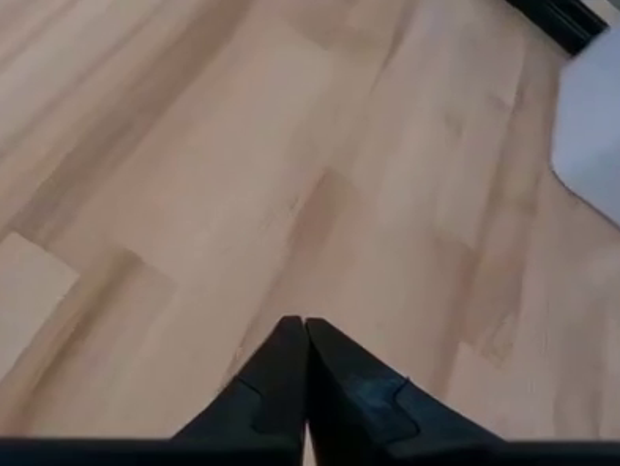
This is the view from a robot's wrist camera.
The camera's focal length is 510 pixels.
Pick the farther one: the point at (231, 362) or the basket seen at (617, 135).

the basket seen at (617, 135)

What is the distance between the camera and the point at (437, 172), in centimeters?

approximately 42.9 cm

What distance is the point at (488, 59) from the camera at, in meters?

approximately 0.541 m

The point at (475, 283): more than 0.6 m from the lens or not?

no

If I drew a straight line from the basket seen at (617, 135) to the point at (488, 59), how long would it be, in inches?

approximately 5.9 in

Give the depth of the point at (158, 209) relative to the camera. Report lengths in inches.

approximately 11.6 in

